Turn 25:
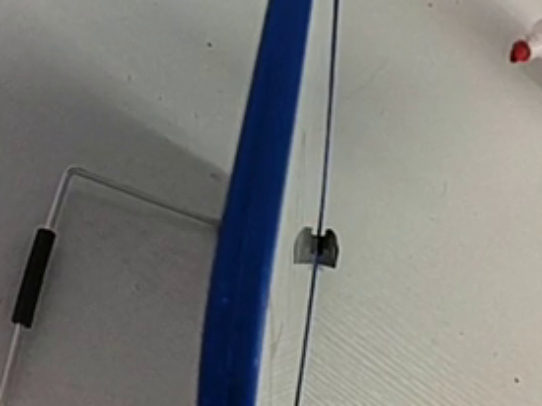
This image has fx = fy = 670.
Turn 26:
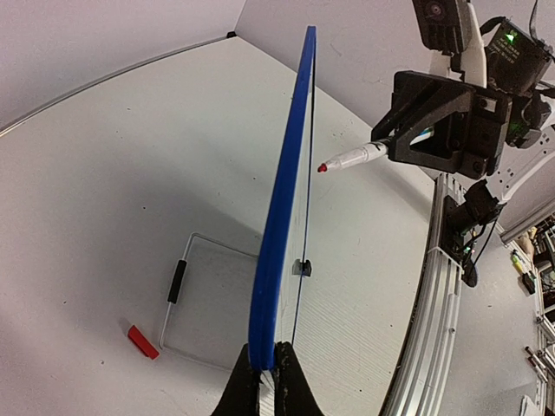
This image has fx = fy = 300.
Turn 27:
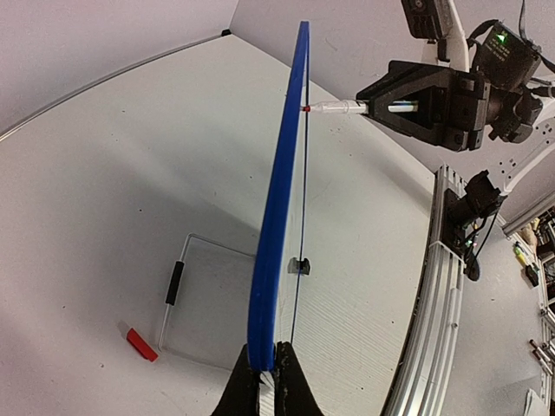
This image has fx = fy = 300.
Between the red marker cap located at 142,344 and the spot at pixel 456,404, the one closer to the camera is the red marker cap located at 142,344.
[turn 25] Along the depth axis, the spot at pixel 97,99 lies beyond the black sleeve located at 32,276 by 0.073 m.
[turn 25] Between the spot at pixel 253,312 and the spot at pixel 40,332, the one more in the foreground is the spot at pixel 253,312.
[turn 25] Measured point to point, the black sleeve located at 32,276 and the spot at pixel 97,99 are 0.128 m apart.
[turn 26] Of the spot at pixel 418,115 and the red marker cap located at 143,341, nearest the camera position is the spot at pixel 418,115.
